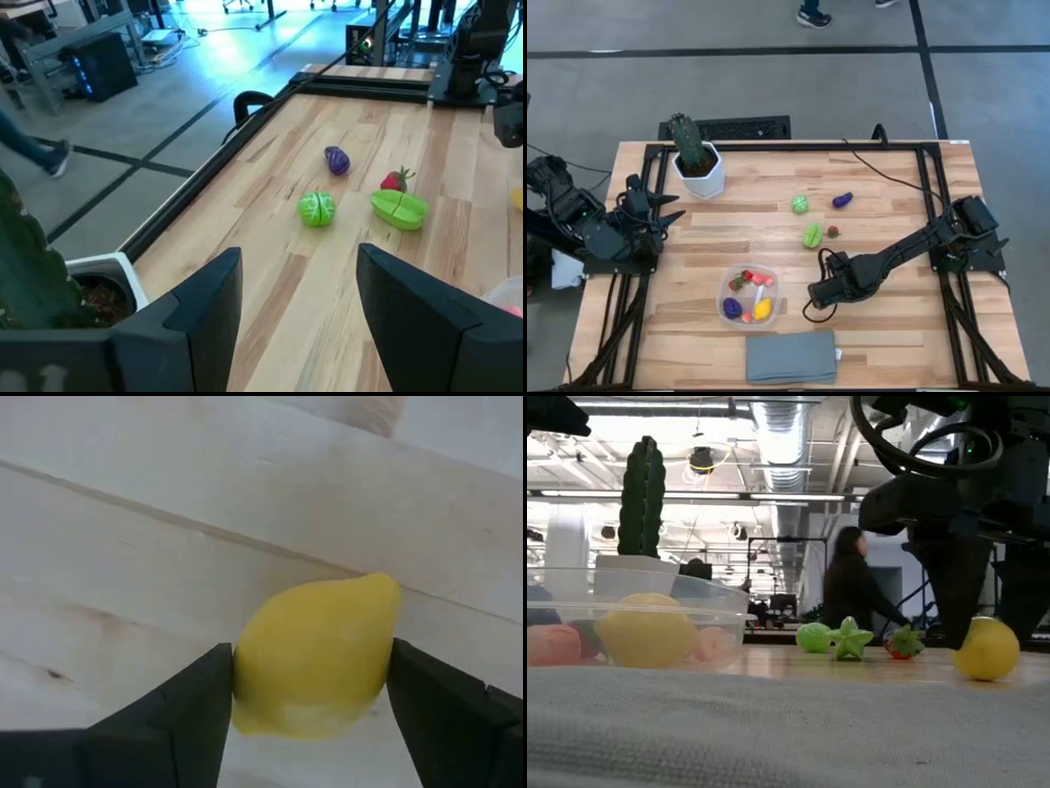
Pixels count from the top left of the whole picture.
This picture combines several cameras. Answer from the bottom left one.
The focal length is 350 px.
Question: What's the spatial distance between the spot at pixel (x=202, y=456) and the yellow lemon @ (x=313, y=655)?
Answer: 7.5cm.

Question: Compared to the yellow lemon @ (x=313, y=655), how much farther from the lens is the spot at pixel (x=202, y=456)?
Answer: 3.0cm.

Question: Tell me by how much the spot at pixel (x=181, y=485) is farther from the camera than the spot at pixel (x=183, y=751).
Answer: 5.7cm.

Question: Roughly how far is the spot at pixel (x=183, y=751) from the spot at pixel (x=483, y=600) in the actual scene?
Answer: 10.7cm.

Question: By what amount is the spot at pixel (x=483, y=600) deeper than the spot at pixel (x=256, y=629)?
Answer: 2.2cm.

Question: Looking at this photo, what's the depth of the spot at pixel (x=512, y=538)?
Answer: 11.1cm.

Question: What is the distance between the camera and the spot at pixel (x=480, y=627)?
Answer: 11.9cm.

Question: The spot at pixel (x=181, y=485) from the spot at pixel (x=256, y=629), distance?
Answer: 5.9cm.

